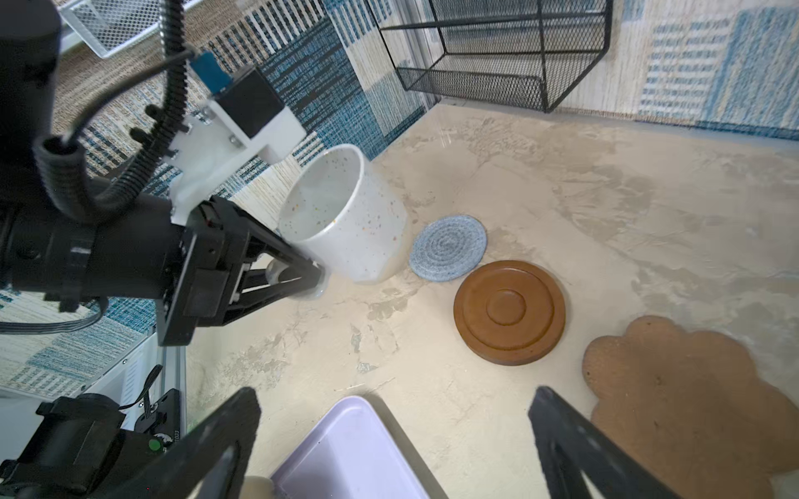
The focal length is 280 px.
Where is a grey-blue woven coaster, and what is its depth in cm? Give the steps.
Position in the image: (447, 248)
Endpoints: (410, 267), (485, 230)
Span in the image = √((485 - 410)² + (267 - 230)²) = 84 px
True span ≈ 10.9 cm
Distance = focal length × true span / span in the image = 280 × 10.9 / 84 = 36.3 cm
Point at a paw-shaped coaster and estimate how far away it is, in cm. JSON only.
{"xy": [692, 401], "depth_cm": 20.1}
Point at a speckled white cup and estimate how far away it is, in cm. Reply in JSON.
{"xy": [346, 216], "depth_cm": 19.6}
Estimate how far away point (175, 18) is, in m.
0.130
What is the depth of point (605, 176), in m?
0.352
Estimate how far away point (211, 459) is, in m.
0.072
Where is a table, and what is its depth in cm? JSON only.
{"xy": [562, 173], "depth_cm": 38.3}
